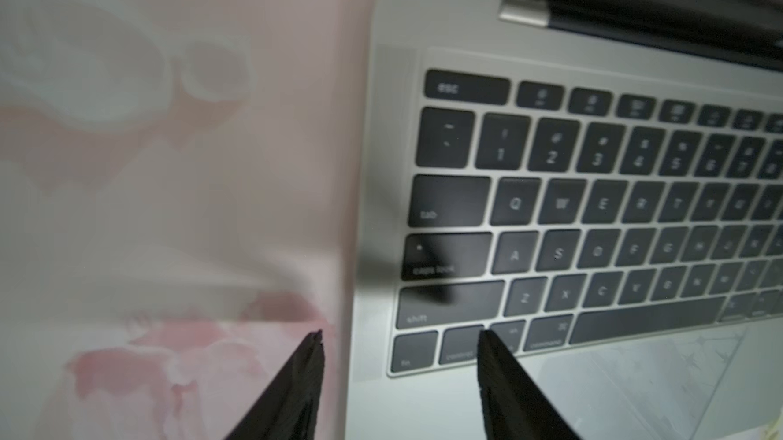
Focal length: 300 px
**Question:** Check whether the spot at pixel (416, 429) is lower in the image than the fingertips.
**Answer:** yes

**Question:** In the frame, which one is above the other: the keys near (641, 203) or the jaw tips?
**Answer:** the keys near (641, 203)

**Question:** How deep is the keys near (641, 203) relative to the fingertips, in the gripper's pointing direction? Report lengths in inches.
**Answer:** 1.2 in

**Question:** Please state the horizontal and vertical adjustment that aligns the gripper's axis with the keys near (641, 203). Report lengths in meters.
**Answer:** right 0.088 m / up 0.032 m

